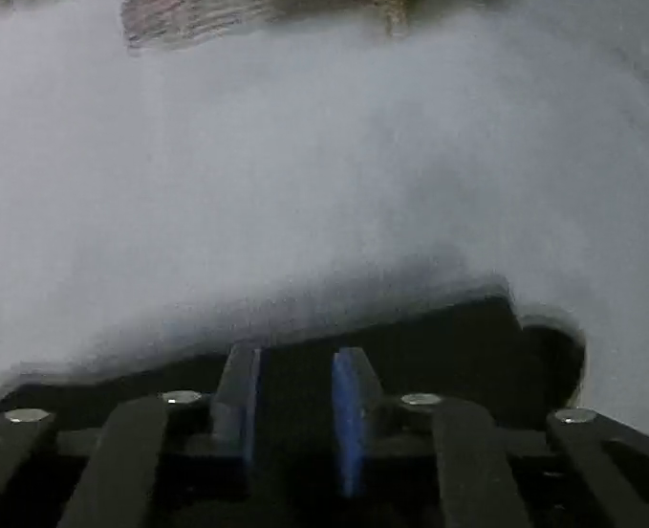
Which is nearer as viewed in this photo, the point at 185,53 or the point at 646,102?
the point at 646,102

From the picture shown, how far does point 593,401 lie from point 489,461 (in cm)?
21.8

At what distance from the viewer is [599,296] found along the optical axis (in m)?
0.322

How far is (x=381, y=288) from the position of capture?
14.66 inches

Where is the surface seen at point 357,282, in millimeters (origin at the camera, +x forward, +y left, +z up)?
(380, -18, -10)

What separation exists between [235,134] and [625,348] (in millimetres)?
372

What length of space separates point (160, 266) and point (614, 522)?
0.389m

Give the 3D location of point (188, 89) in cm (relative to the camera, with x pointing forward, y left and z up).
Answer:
(68.1, 13.4, 17.1)

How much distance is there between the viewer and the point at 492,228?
38.8cm

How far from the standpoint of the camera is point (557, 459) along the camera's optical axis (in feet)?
0.265

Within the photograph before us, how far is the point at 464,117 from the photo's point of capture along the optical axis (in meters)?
0.494

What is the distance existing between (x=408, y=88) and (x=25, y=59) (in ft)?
2.135

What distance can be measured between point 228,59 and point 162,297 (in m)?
0.400

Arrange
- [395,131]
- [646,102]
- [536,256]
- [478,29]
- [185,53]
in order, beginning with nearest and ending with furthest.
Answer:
[536,256] → [646,102] → [395,131] → [478,29] → [185,53]

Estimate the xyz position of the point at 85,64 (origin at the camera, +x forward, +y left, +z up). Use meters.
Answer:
(0.852, 0.306, 0.252)

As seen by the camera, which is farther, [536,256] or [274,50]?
[274,50]

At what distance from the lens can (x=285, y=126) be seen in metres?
0.556

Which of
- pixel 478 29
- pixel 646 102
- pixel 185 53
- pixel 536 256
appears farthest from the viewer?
pixel 185 53

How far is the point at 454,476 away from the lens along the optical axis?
0.248ft

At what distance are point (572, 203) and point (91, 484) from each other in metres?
0.355

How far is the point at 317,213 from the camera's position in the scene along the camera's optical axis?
444mm

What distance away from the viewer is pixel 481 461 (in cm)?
7.9

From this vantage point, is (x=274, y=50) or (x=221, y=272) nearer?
(x=221, y=272)
